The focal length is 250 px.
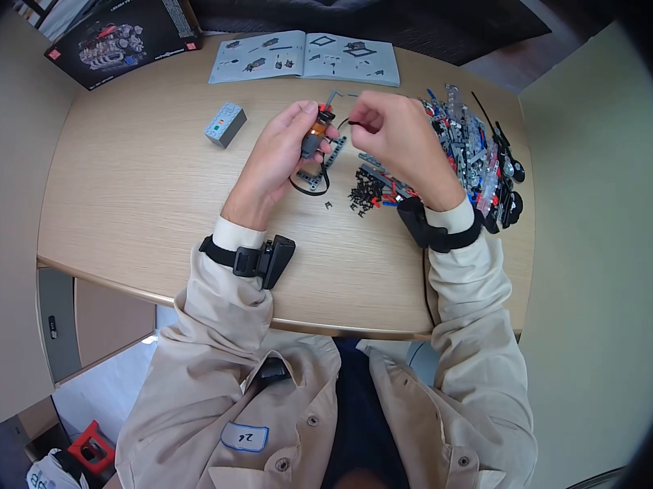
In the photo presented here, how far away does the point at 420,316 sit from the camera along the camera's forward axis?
377mm

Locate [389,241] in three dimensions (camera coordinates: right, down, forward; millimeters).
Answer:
(96, -4, 376)

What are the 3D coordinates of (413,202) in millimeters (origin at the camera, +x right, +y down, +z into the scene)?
(107, -51, 290)

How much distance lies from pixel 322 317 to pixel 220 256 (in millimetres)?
181

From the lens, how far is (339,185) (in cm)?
36.9

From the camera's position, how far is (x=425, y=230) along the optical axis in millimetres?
283

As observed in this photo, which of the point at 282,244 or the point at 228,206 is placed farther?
the point at 282,244

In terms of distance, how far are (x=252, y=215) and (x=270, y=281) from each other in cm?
10.1

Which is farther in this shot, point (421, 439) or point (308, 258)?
point (308, 258)

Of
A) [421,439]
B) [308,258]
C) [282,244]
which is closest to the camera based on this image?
[421,439]

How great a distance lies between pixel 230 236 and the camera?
0.26 m

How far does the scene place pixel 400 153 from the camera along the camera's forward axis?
0.22 metres

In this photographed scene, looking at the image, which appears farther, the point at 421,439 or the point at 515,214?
the point at 515,214

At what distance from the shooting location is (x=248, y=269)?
281mm

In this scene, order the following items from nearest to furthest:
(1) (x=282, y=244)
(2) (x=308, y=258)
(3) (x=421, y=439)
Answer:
(3) (x=421, y=439)
(1) (x=282, y=244)
(2) (x=308, y=258)

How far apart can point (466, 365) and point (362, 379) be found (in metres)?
0.15

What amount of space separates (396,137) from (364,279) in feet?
0.72

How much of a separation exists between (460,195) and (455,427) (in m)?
0.23

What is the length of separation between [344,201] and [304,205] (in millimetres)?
60

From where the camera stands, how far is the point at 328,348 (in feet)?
1.31

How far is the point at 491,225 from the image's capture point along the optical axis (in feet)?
1.27

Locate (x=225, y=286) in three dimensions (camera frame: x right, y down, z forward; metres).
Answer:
(-0.111, 0.047, 0.260)

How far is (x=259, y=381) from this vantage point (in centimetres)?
31.1
